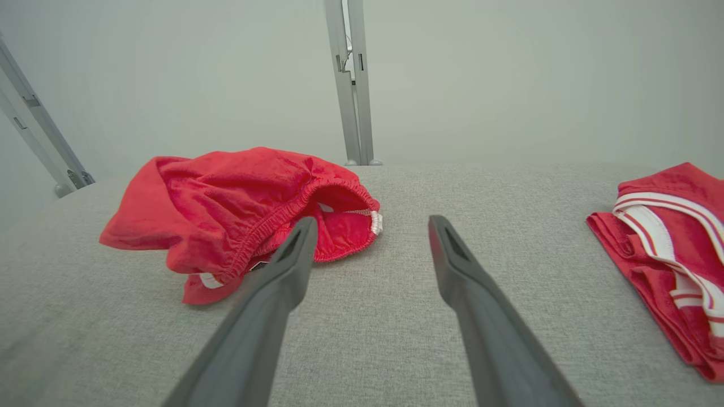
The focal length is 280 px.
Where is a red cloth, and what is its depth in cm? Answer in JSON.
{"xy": [215, 207], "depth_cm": 21.6}
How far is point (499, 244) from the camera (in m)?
0.273
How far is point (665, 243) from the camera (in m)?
0.227
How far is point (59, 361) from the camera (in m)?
0.217
